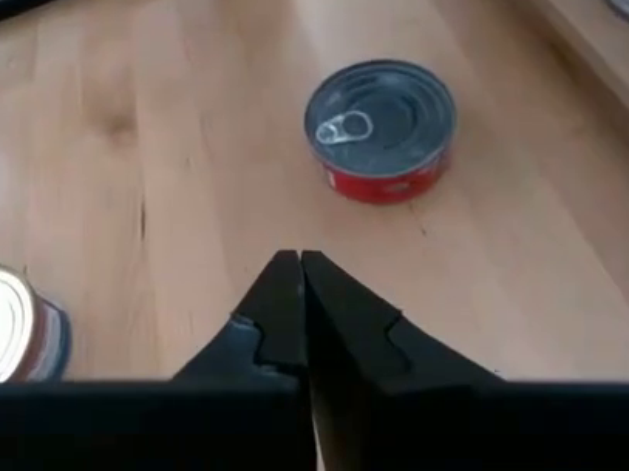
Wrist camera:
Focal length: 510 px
the red-sided can width (real)	83 mm
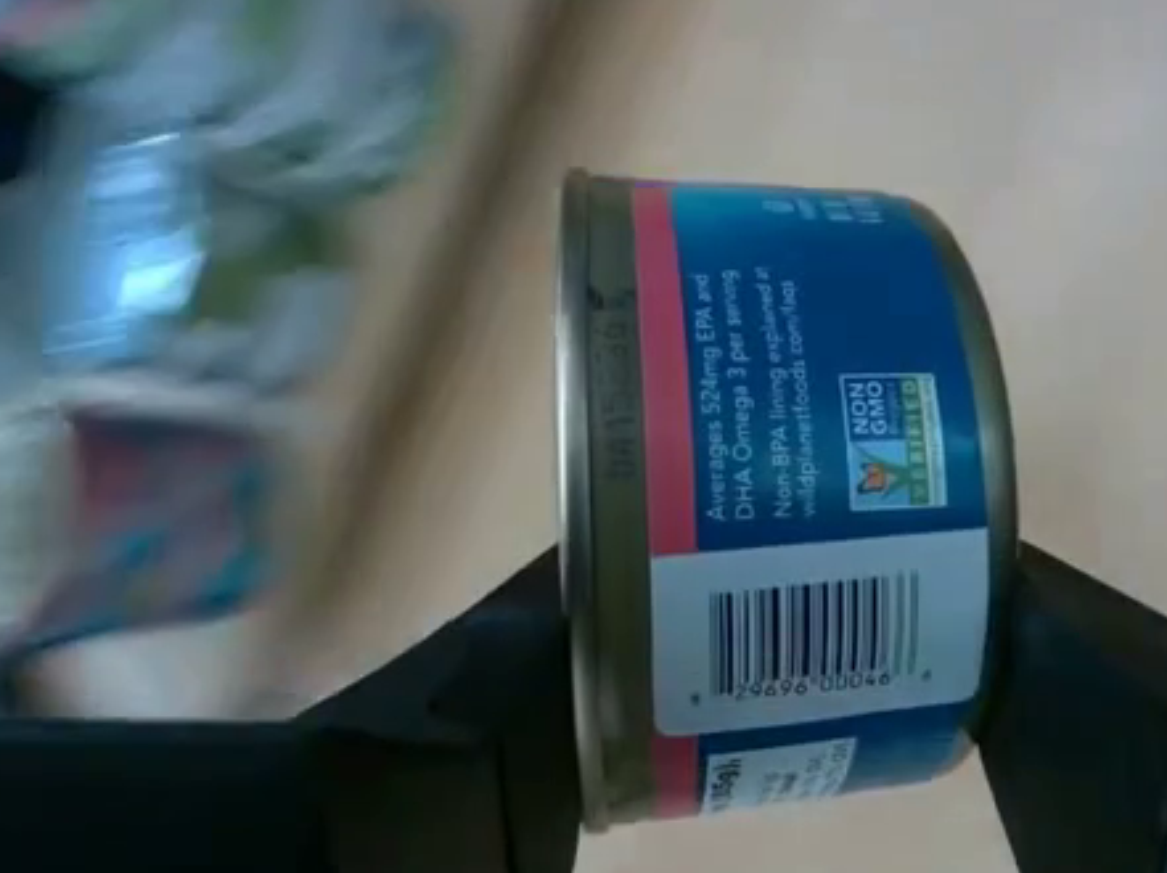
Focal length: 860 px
the small round blue-labelled tin width (real)	45 mm
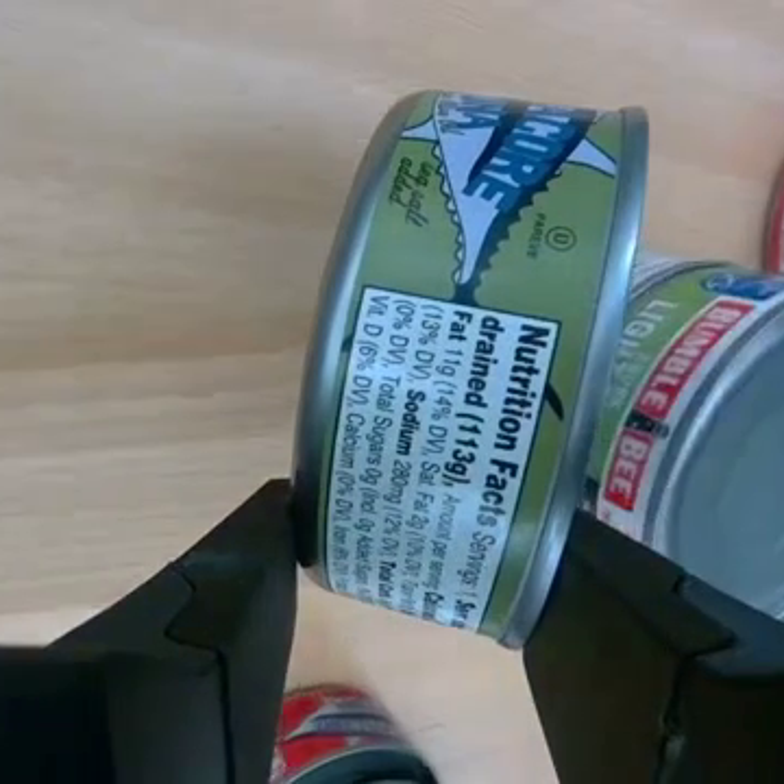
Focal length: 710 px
the green-labelled can at (x=460, y=360) width (real)	35 mm
